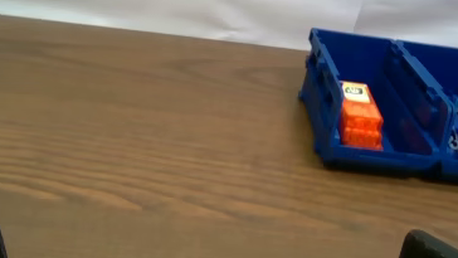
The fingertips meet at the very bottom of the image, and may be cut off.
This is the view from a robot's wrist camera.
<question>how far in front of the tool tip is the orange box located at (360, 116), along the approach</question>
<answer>28.5 centimetres</answer>
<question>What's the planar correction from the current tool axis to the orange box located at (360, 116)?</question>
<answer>right: 14.3 centimetres, down: 11.3 centimetres</answer>
